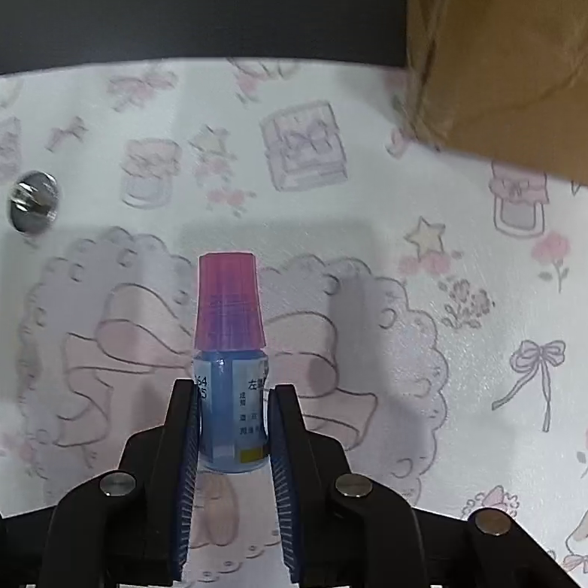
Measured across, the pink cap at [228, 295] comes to 18 mm.
